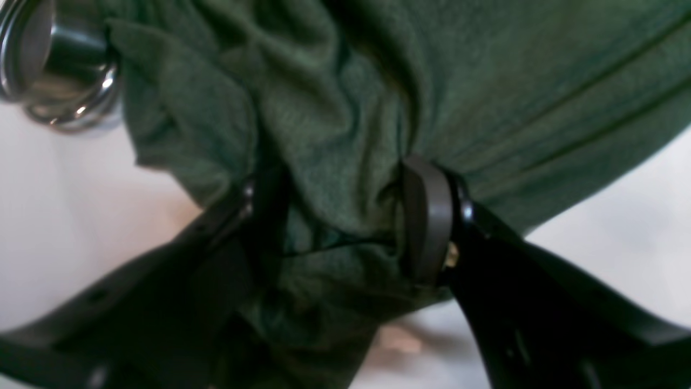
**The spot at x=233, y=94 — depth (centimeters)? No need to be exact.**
12 centimeters.

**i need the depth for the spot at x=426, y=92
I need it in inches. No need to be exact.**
Looks like 4 inches.

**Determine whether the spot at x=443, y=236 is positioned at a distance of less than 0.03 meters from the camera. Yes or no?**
no

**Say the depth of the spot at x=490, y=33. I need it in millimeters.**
I'd say 100 millimeters.

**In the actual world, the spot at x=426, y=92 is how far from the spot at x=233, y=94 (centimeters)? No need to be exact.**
Estimated: 7 centimeters.

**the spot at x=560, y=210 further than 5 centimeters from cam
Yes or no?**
yes

